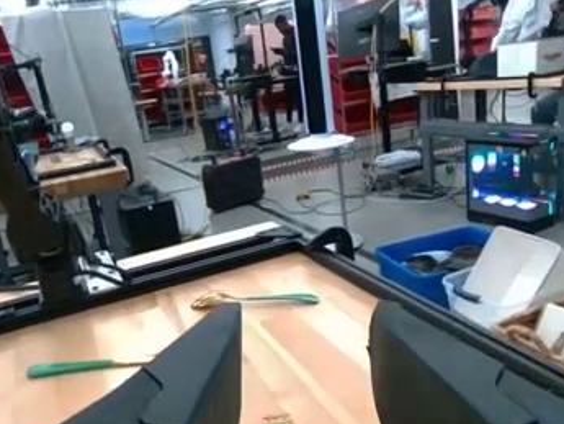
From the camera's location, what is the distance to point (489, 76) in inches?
141.41

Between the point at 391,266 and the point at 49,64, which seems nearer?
the point at 391,266

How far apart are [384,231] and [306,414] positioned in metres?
3.155

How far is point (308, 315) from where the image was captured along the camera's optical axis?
2.104 ft

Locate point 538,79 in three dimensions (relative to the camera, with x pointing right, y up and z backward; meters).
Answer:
(1.510, 0.776, -3.235)

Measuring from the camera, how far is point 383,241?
3.343 m

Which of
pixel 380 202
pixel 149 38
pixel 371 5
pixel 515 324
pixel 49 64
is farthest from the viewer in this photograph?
pixel 149 38

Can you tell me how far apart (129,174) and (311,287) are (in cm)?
149.9

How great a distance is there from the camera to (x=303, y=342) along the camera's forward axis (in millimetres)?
576

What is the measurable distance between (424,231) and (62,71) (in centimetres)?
273.2

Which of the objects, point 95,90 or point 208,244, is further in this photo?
point 95,90

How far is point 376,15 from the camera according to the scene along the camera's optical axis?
4.508 m

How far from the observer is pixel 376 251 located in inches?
107.29

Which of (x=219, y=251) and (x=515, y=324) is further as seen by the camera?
(x=515, y=324)

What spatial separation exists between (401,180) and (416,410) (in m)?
4.642

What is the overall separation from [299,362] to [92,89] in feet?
12.240

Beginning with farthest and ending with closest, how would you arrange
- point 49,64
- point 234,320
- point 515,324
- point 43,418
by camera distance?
1. point 49,64
2. point 515,324
3. point 43,418
4. point 234,320

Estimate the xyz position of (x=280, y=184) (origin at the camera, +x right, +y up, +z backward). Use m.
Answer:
(-0.019, 0.258, -5.083)

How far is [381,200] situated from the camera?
13.991ft

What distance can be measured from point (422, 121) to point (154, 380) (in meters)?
4.370

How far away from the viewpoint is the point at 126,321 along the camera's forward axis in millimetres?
684

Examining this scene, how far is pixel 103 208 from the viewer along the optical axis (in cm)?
216.3

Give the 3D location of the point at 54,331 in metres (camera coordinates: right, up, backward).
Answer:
(-0.301, -0.158, -0.684)
